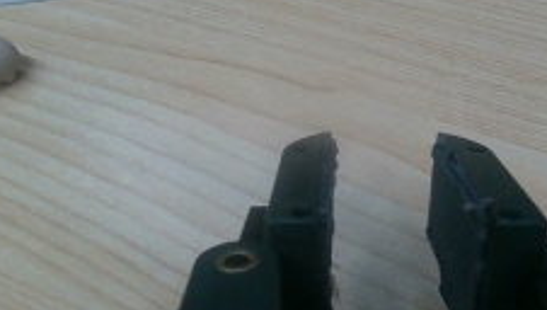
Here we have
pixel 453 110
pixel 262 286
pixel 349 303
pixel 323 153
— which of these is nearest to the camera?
pixel 262 286

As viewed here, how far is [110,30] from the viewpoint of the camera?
18.9cm

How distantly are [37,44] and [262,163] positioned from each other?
0.316ft

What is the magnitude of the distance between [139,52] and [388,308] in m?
0.117

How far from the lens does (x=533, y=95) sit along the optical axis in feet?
0.494

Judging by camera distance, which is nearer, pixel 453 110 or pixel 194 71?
pixel 453 110

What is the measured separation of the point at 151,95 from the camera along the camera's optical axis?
0.550 feet

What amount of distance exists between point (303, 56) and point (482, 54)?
5.8 centimetres

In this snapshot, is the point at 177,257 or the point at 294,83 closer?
the point at 177,257

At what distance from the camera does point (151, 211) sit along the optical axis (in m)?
0.142

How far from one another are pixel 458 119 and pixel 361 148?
30mm

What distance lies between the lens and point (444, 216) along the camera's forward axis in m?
0.088

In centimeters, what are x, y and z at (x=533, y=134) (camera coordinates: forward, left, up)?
(14.2, -7.4, 0.6)

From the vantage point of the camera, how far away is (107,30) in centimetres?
18.9

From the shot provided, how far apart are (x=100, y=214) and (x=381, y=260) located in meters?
0.074

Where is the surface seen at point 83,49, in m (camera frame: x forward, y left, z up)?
(0.184, 0.063, 0.035)

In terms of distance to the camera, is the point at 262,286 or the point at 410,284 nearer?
the point at 262,286

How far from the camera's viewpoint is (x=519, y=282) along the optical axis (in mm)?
72

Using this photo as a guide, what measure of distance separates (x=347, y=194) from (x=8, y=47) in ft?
0.376

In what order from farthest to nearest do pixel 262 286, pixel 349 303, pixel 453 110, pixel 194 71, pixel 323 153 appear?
pixel 194 71 > pixel 453 110 > pixel 349 303 > pixel 323 153 > pixel 262 286

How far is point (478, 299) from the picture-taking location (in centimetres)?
7.4

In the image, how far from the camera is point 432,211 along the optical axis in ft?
0.316

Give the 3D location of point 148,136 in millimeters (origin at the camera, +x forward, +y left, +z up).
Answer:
(157, 36, 5)
